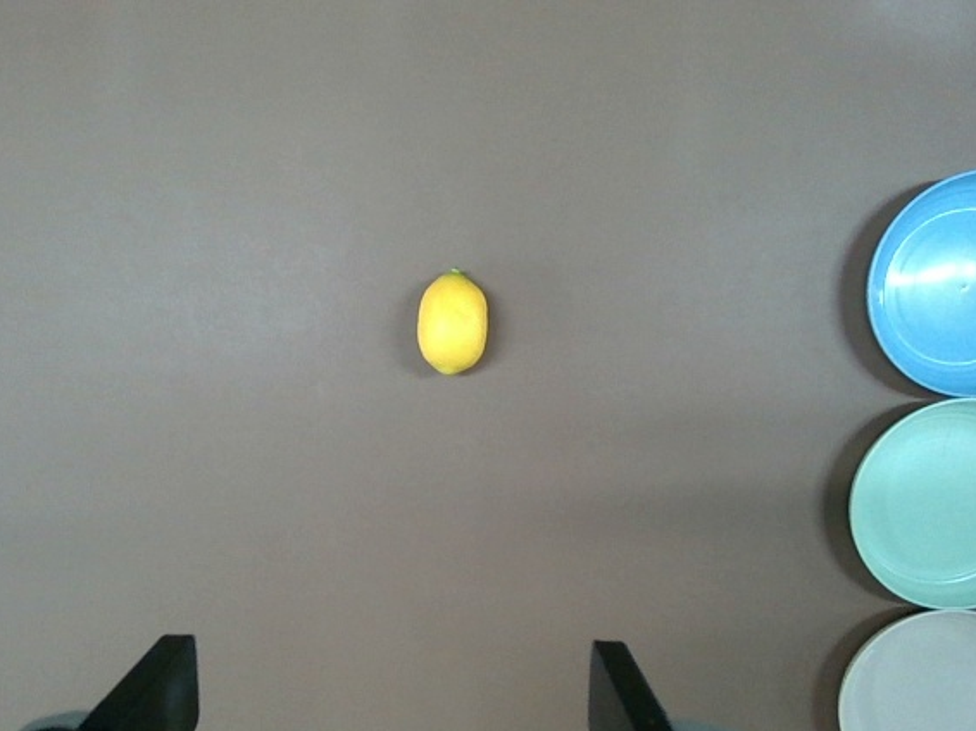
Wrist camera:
What is the longest measurement of the lemon? (in centimeters) Answer: Approx. 8.7 cm
In the real world, how wide is the lemon? (in centimeters) Answer: Approx. 5.9 cm
